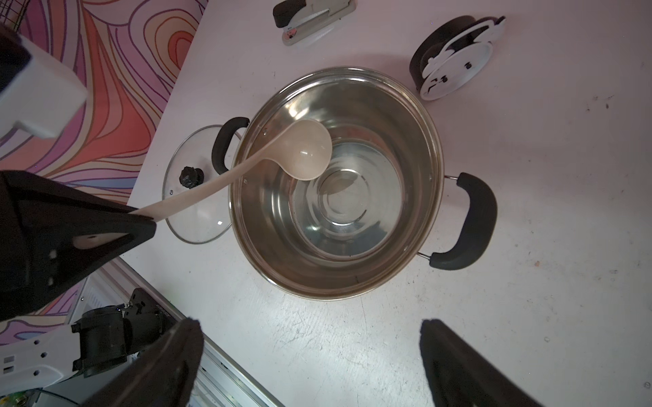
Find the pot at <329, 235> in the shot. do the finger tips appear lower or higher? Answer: lower
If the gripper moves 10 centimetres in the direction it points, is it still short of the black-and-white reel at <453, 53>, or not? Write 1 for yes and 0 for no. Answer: 1
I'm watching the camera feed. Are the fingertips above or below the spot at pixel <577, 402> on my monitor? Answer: above
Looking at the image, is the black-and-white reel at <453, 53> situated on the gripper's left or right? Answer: right
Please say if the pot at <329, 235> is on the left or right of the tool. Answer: right
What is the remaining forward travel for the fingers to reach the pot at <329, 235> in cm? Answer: 25.4 centimetres
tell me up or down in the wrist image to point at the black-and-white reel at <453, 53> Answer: up
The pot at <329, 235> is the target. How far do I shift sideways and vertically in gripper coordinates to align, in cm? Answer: 2.2 centimetres right, 12.6 centimetres down
